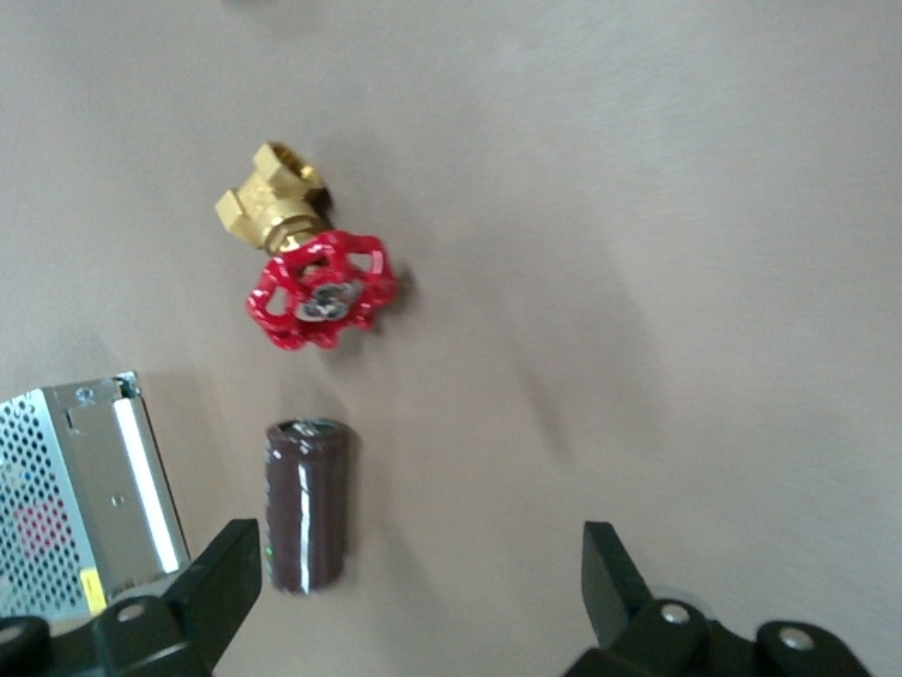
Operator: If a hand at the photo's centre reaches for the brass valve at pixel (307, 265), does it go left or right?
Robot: left
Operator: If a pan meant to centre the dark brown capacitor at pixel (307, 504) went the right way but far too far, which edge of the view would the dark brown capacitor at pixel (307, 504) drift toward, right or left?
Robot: right
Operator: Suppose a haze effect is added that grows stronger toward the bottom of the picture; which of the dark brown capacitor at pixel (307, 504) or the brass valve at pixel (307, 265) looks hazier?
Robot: the dark brown capacitor
